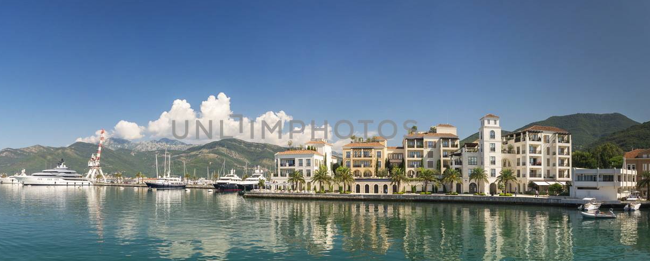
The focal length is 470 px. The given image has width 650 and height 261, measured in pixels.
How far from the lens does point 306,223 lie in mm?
54129

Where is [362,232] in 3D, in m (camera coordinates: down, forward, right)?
(10.06, 46.23, 3.63)

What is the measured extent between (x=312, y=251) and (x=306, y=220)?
22.6 m

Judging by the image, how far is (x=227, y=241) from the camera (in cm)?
3891

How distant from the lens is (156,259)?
3083 cm

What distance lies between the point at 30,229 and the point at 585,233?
55288 millimetres

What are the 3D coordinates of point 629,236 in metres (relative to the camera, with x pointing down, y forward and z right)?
(10.18, 46.98, 29.06)

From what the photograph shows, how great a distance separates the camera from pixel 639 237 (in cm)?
4632

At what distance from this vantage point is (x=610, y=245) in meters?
41.1

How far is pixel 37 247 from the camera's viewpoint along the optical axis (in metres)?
34.7

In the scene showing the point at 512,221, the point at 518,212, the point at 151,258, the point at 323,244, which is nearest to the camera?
the point at 151,258

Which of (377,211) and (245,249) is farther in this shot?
(377,211)

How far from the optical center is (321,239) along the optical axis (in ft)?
137

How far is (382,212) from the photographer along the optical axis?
71.0 meters

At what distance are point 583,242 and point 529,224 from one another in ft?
44.9

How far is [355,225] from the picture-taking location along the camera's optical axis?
2056 inches

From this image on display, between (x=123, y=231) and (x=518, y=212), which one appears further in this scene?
(x=518, y=212)

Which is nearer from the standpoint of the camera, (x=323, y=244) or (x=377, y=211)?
(x=323, y=244)

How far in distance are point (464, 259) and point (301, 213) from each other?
125 feet

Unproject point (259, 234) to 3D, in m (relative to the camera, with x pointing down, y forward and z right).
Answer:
(9.90, 44.09, -6.27)

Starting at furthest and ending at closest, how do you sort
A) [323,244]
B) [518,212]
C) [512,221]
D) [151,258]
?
1. [518,212]
2. [512,221]
3. [323,244]
4. [151,258]

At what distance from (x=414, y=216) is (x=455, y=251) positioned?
27.8 m

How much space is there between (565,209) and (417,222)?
3567cm
